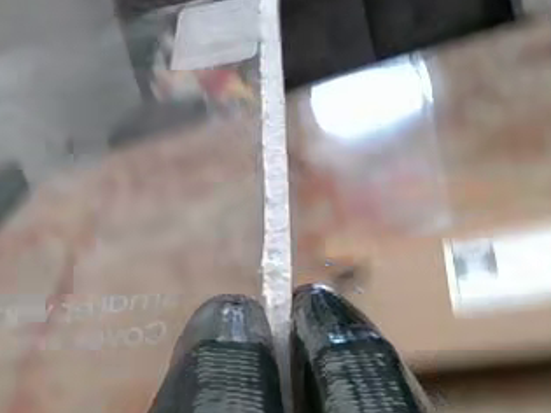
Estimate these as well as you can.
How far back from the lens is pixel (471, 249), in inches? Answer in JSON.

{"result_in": 15.7}

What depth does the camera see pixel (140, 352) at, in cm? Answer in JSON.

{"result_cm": 12.4}

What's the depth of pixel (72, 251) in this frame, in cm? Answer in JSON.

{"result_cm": 14.4}

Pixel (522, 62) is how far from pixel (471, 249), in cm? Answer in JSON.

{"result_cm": 47.3}

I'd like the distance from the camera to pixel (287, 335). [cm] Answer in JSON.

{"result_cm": 9.0}

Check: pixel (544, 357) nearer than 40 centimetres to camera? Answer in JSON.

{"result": true}

